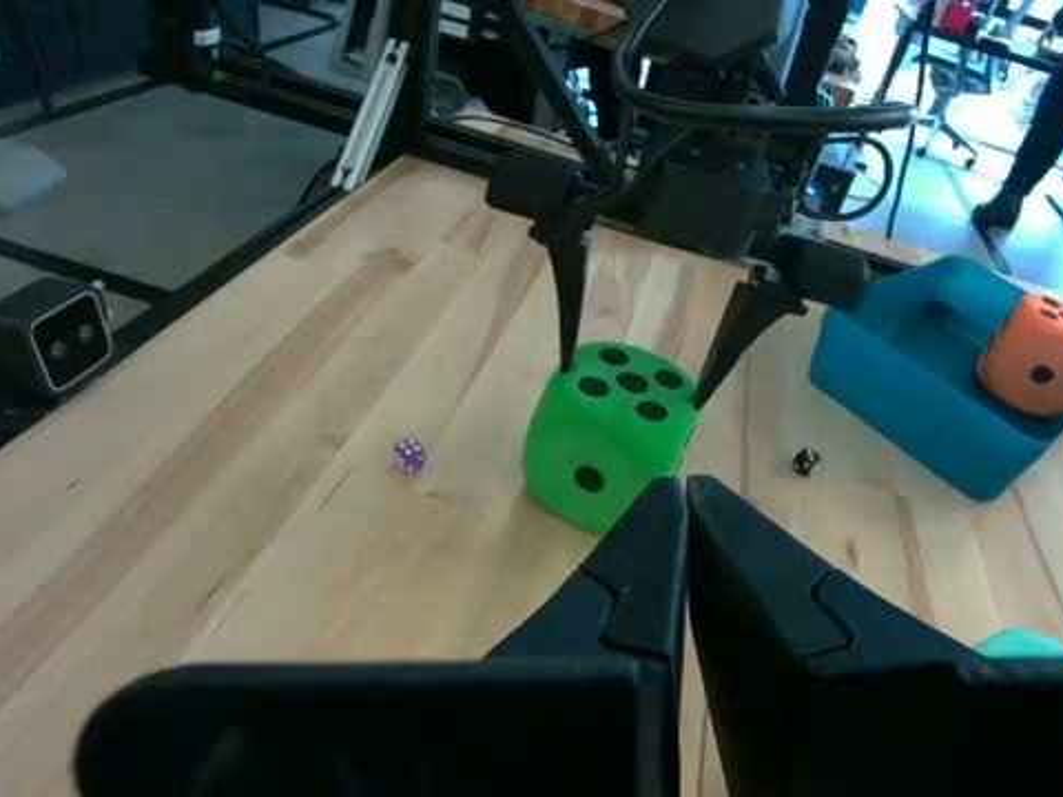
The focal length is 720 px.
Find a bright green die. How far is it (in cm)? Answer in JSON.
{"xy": [616, 412], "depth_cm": 36.1}
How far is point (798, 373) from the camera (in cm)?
59.0
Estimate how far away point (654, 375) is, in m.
0.40
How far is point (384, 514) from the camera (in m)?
0.38
